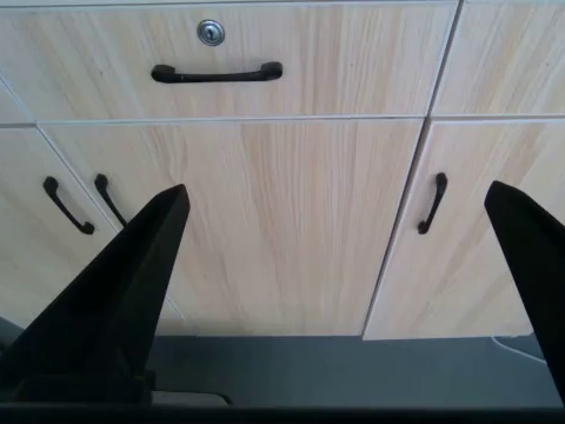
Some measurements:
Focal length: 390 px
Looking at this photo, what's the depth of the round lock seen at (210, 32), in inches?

Around 14.2 in

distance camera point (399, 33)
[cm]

Around 35.5 cm

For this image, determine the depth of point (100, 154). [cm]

Around 51.1 cm

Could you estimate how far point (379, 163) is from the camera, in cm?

Around 51.0 cm

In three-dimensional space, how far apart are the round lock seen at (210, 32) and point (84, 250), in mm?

Around 547 mm

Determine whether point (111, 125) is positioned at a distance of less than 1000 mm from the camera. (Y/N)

Y

